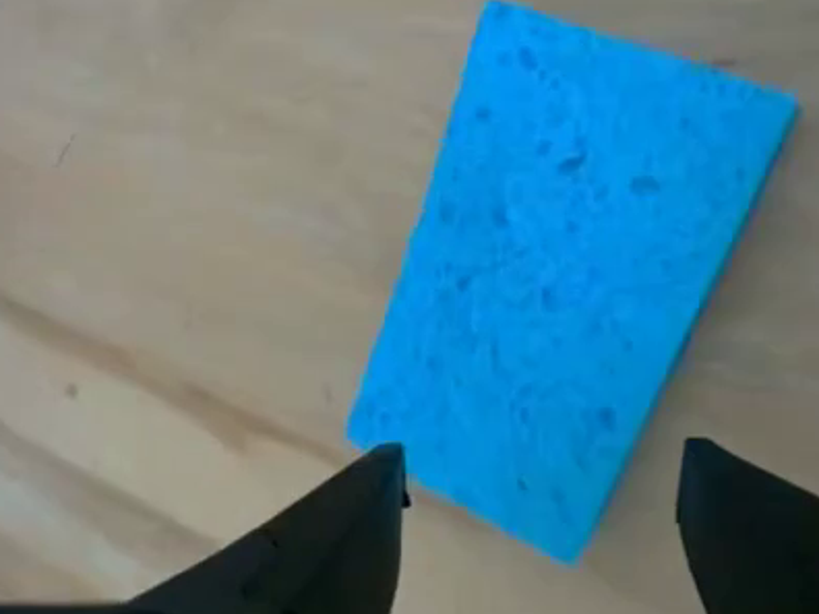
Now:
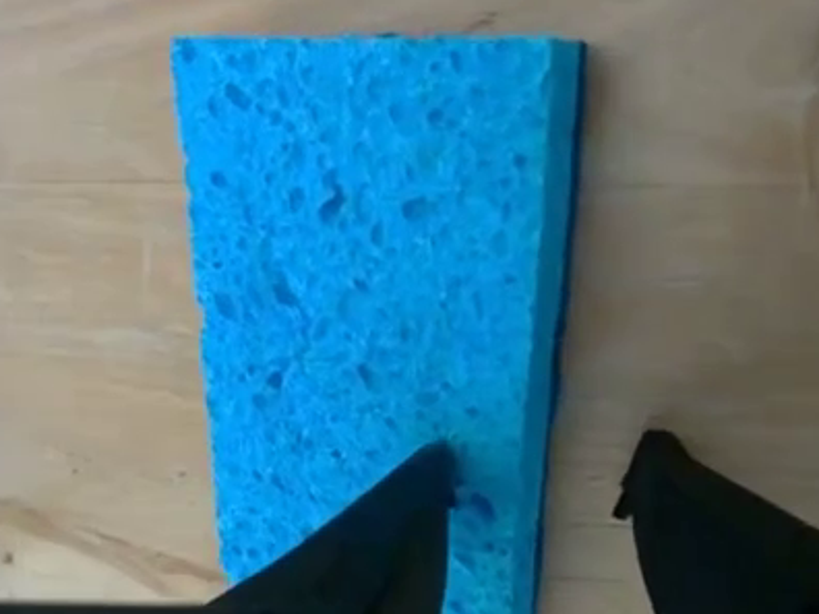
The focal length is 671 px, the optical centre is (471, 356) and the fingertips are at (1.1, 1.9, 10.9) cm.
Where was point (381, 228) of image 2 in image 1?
[607, 191]
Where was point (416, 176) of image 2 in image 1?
[653, 161]
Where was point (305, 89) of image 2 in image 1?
[587, 71]
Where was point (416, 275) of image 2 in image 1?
[621, 233]
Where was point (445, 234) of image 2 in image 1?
[658, 210]
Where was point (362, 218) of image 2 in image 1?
[595, 179]
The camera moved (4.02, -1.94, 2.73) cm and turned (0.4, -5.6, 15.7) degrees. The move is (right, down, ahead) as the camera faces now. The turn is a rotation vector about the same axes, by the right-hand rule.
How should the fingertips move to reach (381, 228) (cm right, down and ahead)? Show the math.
Match in image 1: (607, 191)
Lens distortion: small
Corrected for the turn = (607, 191) rotated by (-0.4, 5.6, -15.7) degrees = (625, 152)
Disparity in x = 625 - 381 = 244 px
Pixels from centre = 625 - 471 = 154 px
Depth = (focal length × move right - pixels from centre × move ahead) / disparity = (671 × 4.02 - 154 × 2.73) / 244 = (2697.42 - 420.42) / 244 = 2277 / 244 = 9.3 cm
Right of the camera = (x - centre x) × depth / focal length = (381 - 471) × 9.3 / 671 = -1.2 cm
Down from the camera = (y - centre y) × depth / focal length = (228 - 356) × 9.3 / 671 = -1.8 cm
Offset = (right, down, depth) - fingertips = (-1.2, -1.8, 9.3) - (1.1, 1.9, 10.9) = (-2.3, -3.7, -1.6) cm
Between the fingers? no
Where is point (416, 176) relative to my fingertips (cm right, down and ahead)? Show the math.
Match in image 1: (653, 161)
Lens distortion: small
Corrected for the turn = (653, 161) rotated by (-0.4, 5.6, -15.7) degrees = (663, 109)
Disparity in x = 663 - 416 = 247 px
Pixels from centre = 663 - 471 = 192 px
Depth = (focal length × move right - pixels from centre × move ahead) / disparity = (671 × 4.02 - 192 × 2.73) / 247 = (2697.42 - 524.16) / 247 = 2173.26 / 247 = 8.8 cm
Right of the camera = (x - centre x) × depth / focal length = (416 - 471) × 8.8 / 671 = -0.7 cm
Down from the camera = (y - centre y) × depth / focal length = (176 - 356) × 8.8 / 671 = -2.4 cm
Offset = (right, down, depth) - fingertips = (-0.7, -2.4, 8.8) - (1.1, 1.9, 10.9) = (-1.8, -4.3, -2.1) cm
Between the fingers? no
